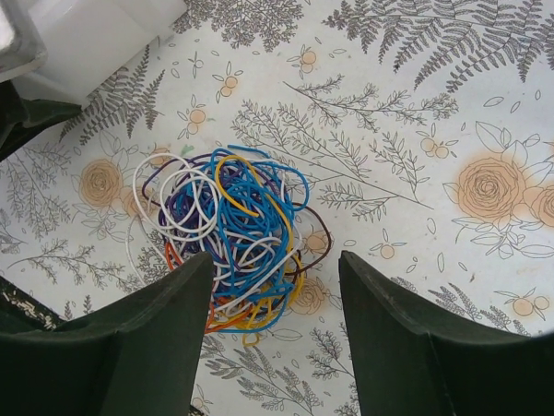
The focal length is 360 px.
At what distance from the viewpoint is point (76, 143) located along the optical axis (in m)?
0.303

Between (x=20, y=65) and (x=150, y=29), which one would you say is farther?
(x=150, y=29)

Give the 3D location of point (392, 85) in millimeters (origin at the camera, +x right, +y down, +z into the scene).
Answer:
(80, -85, 251)

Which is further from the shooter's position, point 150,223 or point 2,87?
point 150,223

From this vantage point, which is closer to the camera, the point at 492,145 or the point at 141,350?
the point at 141,350

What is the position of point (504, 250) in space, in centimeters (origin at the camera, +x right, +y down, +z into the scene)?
(14.6, 2.7, 22.9)

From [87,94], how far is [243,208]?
0.190m

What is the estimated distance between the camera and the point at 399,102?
24.9cm

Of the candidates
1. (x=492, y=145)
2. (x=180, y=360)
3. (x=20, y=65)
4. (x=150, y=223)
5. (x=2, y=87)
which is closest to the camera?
(x=180, y=360)

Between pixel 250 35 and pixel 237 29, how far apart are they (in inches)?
0.46

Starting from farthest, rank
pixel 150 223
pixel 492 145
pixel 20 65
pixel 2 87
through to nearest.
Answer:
pixel 150 223 → pixel 492 145 → pixel 2 87 → pixel 20 65

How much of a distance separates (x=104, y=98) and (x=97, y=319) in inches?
10.63

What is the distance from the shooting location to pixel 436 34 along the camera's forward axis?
0.810 feet

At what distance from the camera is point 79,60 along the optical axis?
257 millimetres

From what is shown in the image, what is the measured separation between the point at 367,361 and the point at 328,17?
24.3 centimetres

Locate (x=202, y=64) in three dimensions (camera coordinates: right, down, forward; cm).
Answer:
(-5.8, -11.2, 28.2)

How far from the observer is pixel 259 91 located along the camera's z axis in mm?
271

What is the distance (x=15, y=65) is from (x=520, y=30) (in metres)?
0.286

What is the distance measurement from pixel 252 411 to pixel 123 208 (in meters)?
0.183

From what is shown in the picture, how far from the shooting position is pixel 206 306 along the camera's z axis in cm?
13.6

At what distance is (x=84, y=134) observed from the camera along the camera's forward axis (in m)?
0.302

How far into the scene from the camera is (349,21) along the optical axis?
260mm

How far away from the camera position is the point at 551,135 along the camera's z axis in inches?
8.97
